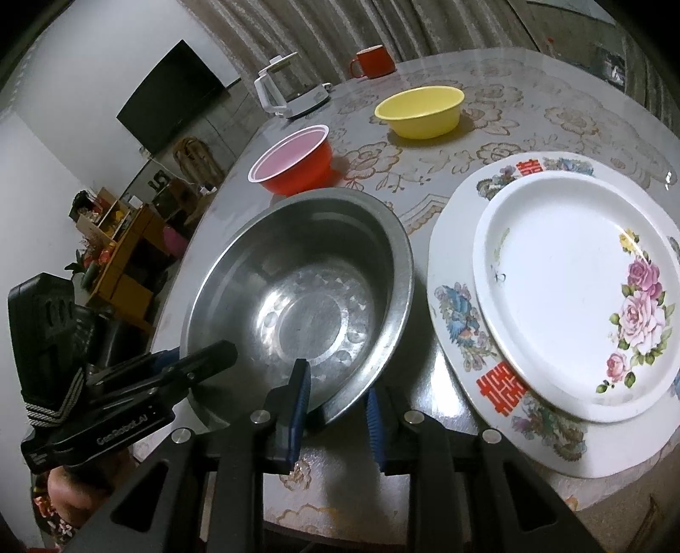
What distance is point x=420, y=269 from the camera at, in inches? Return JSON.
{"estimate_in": 6.8}
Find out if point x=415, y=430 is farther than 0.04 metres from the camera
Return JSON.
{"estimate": true}
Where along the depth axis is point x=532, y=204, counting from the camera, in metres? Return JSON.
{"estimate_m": 0.122}
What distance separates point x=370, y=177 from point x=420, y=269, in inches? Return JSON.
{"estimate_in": 5.5}
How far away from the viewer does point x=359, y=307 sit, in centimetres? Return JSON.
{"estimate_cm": 17.4}
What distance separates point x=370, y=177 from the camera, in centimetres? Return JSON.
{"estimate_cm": 25.8}
